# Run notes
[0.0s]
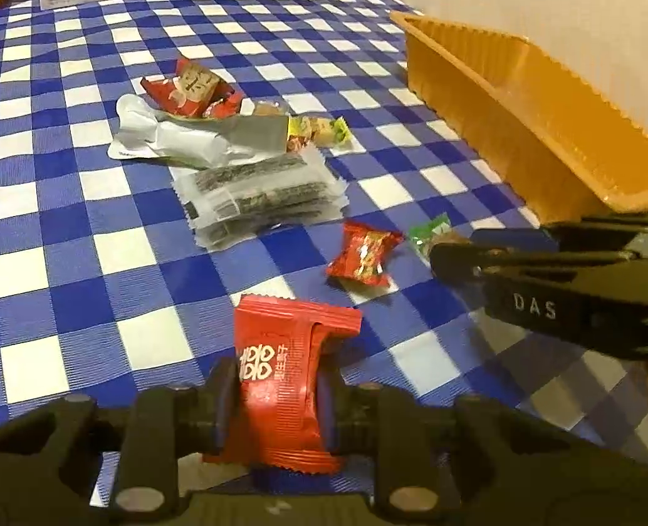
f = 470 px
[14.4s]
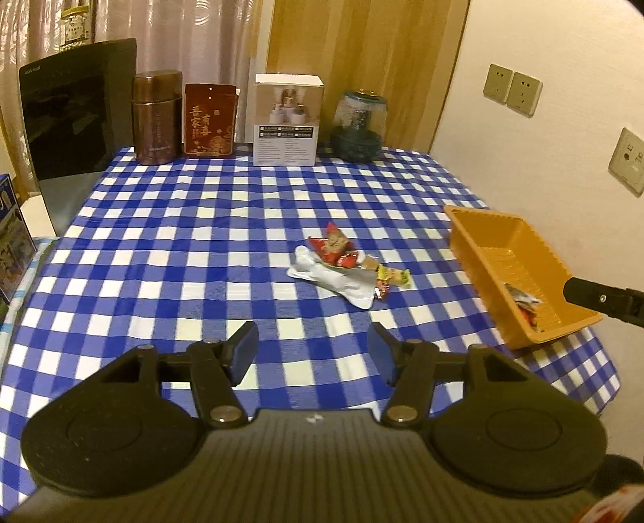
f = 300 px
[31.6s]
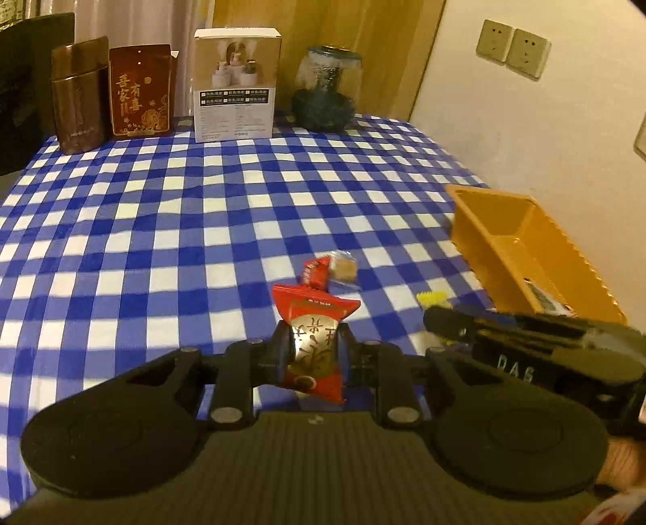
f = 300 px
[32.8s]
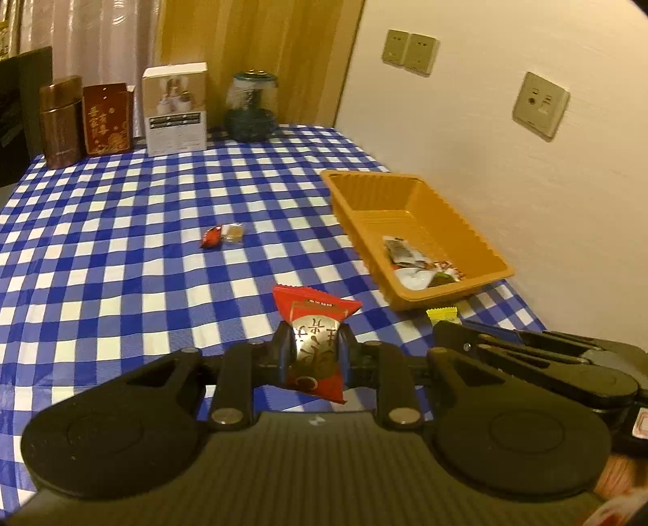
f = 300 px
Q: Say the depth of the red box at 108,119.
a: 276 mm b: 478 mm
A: b
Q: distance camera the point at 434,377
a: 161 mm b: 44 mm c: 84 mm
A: c
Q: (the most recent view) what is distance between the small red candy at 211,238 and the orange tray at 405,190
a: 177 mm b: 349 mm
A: b
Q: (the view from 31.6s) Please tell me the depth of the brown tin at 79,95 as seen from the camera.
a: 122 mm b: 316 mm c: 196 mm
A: b
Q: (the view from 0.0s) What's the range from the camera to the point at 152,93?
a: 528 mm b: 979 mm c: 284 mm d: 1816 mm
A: c
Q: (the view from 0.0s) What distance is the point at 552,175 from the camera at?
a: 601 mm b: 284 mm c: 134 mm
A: b
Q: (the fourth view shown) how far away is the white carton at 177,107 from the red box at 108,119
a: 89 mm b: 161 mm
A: b
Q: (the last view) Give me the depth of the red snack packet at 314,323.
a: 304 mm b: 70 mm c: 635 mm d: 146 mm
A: d
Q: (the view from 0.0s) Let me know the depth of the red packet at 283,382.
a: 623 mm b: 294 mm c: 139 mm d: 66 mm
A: c
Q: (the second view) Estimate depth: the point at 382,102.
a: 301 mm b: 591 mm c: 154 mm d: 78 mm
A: b
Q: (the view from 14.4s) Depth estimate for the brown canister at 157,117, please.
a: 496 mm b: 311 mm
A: a
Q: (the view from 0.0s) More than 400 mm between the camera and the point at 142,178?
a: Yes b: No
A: b
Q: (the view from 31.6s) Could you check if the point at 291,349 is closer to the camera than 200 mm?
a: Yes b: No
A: a
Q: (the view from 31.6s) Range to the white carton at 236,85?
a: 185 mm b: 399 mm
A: b
